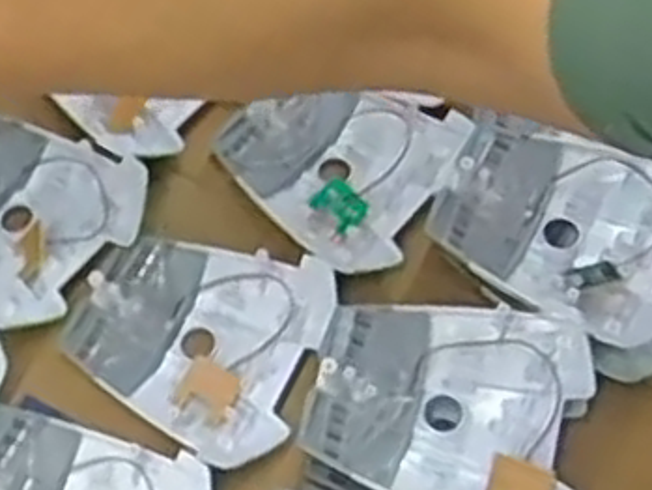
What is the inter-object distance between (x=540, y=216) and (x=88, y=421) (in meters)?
0.222

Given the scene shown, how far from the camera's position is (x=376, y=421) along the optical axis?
49.0 cm

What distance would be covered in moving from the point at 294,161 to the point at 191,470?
16.4 cm

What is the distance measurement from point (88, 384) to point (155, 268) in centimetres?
6.4

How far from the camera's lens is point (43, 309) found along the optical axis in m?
0.514

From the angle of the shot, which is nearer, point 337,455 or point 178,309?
point 337,455

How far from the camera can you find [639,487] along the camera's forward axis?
510 millimetres

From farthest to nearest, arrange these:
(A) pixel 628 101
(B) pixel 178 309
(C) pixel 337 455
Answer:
1. (B) pixel 178 309
2. (C) pixel 337 455
3. (A) pixel 628 101

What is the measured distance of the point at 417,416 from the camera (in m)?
0.497

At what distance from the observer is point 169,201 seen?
0.571 metres

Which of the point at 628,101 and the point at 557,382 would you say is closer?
the point at 628,101

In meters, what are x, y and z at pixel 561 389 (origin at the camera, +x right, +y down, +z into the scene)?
(0.097, 0.060, 0.495)

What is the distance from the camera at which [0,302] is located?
0.515m

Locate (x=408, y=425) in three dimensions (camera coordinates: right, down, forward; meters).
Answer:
(0.034, 0.075, 0.491)

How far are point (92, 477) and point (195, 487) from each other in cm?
4.7

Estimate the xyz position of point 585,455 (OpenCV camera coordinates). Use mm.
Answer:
(109, 89, 508)

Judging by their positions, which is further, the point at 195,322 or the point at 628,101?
the point at 195,322

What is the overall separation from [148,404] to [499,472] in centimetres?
15.0

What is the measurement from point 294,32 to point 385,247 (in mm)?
192

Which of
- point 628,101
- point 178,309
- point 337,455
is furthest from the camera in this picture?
point 178,309

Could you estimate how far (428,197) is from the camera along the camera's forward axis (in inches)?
22.00

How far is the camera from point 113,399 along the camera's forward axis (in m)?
0.507

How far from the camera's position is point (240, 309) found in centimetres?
53.5
